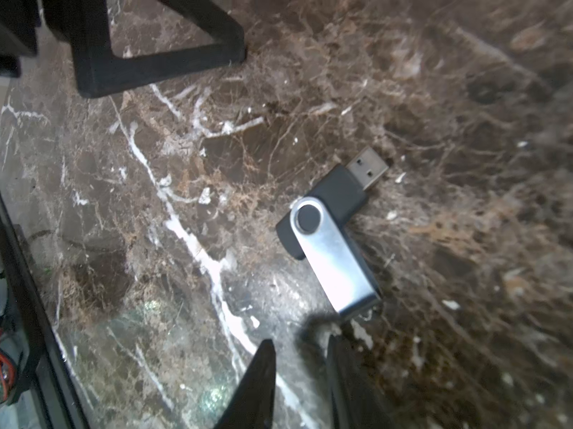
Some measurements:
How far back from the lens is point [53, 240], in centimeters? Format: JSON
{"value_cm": 24.8}

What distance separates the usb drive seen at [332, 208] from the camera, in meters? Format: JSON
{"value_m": 0.095}

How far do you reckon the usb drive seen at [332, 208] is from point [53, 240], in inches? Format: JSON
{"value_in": 11.3}

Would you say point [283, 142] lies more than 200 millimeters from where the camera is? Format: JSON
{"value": false}

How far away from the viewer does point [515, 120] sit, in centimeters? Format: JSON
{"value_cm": 7.3}

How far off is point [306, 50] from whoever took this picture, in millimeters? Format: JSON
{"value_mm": 117}

